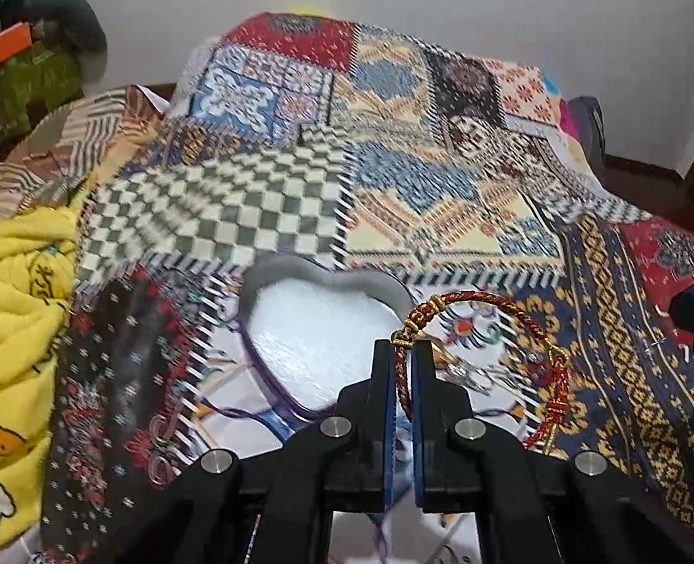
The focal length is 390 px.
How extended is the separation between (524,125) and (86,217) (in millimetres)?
698

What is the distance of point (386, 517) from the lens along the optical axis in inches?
6.26

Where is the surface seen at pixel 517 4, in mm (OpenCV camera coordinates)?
(608, -1052, 1071)

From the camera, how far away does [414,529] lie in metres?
0.155

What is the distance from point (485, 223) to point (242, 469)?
264 mm

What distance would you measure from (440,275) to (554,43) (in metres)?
1.520

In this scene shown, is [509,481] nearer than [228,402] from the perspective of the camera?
Yes

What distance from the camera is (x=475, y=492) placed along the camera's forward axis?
65mm

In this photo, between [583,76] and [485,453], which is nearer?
[485,453]

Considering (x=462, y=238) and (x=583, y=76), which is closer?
(x=462, y=238)

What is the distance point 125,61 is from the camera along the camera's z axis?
122.6 centimetres

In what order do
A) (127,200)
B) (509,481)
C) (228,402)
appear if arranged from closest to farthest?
(509,481), (228,402), (127,200)

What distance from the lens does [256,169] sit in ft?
0.993

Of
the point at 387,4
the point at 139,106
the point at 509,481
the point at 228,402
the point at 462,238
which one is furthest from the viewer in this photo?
the point at 387,4

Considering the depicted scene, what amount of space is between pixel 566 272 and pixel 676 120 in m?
2.044

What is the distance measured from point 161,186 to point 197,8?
127.9 cm

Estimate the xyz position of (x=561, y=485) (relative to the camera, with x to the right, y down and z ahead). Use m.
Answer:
(0.041, 0.042, 0.060)

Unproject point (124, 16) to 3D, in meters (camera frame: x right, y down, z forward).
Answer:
(-0.945, -1.007, 1.073)

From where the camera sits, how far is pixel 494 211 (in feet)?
0.990

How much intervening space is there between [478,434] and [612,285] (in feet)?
0.903

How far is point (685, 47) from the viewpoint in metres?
1.021

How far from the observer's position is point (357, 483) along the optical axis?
7.1 cm

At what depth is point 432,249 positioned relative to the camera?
0.270 meters
